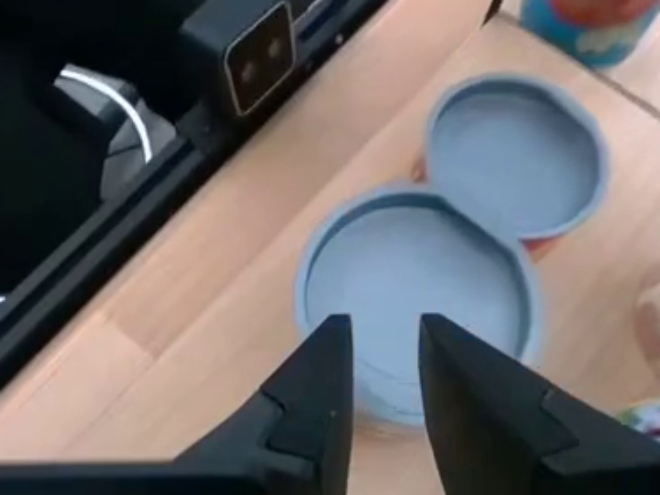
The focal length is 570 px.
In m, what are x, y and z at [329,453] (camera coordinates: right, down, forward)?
(0.000, 0.024, 0.065)

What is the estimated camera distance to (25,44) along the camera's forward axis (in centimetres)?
55.0

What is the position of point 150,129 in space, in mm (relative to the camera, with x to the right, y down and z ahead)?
(-349, -230, 1103)

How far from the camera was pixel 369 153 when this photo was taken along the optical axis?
22.5cm

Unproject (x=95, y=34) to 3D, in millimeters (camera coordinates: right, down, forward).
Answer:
(-227, -207, 550)

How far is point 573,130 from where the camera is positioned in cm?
19.8

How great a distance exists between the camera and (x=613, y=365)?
0.645 feet

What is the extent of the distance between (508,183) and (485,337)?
0.224 ft

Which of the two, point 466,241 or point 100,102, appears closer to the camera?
point 466,241

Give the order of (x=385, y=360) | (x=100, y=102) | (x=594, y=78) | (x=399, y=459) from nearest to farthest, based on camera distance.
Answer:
(x=385, y=360) < (x=399, y=459) < (x=594, y=78) < (x=100, y=102)

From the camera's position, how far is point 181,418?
7.29 inches

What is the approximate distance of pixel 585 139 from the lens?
0.639 feet

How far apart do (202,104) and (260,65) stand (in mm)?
36

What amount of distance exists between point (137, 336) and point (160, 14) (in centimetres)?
41.9

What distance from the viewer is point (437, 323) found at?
99 mm

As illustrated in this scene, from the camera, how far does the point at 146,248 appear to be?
0.261m

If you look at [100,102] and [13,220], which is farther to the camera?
[100,102]

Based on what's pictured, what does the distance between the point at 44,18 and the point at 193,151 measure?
0.370 metres

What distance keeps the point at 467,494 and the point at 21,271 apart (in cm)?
48.9

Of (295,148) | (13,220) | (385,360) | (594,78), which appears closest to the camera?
(385,360)

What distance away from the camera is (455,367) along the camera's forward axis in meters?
0.084

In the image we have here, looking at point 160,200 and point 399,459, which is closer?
point 399,459

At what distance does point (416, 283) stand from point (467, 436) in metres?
0.074
